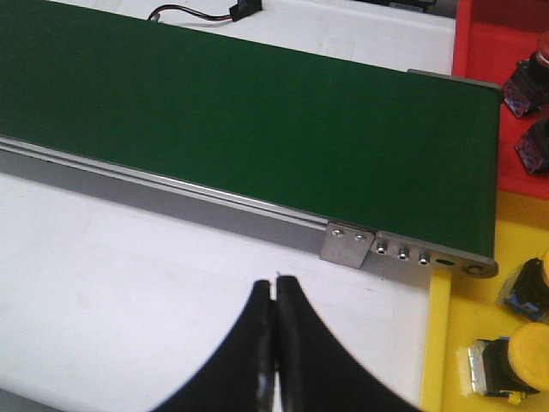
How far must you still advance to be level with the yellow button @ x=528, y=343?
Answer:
4.0 in.
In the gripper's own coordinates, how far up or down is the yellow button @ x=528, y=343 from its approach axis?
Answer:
Down: 3.7 in.
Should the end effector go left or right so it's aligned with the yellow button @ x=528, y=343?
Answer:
Right.
